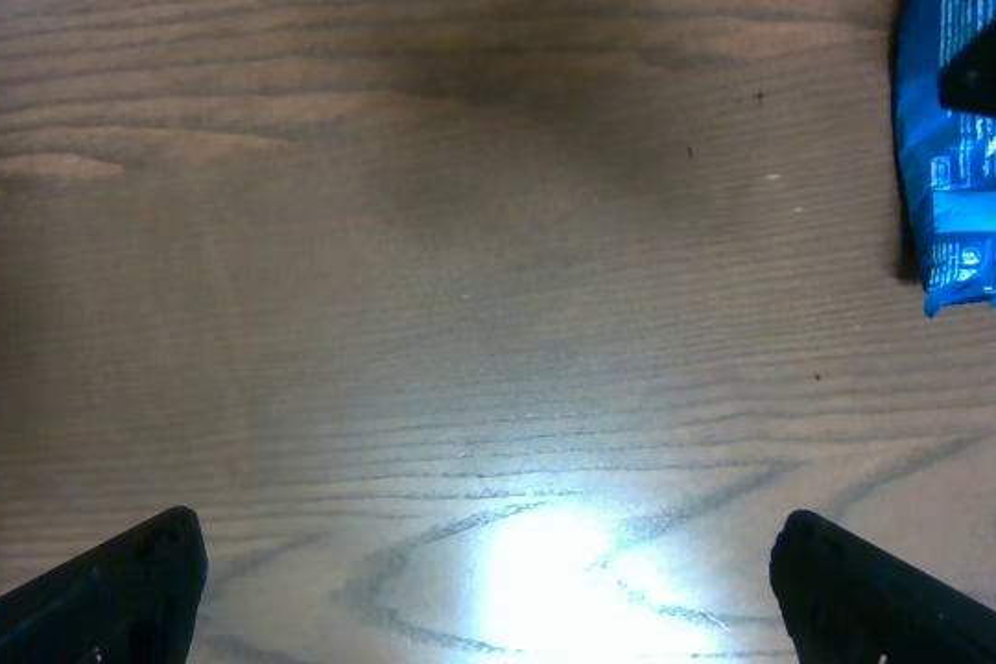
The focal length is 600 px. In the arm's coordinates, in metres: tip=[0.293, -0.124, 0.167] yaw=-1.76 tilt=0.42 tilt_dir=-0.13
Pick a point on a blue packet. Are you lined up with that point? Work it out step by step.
Blue packet: at (982, 165)
Going straight down, the gripper lands at: (493, 394)
Gap right in the picture ~ 0.194 m
Gap up in the picture ~ 0.098 m
Picture right, in the arm's axes = (cos(yaw), sin(yaw)) = (cos(-1.76), sin(-1.76)) = (-0.188, -0.982)
Picture up, in the arm's axes = (-sin(yaw), cos(yaw)) = (0.982, -0.188)
Move = gap right * picture right + gap up * picture up = 0.194 * (-0.188, -0.982) + 0.098 * (0.982, -0.188) = (0.060, -0.209) m
New position = tip + move = (0.293, -0.124) + (0.060, -0.209) = (0.353, -0.333) m
Distance to move = sqrt(0.060**2 + (-0.209)**2) = 0.217 m
Lined up (within 0.02 m)? 0.217 >= 0.02, so no
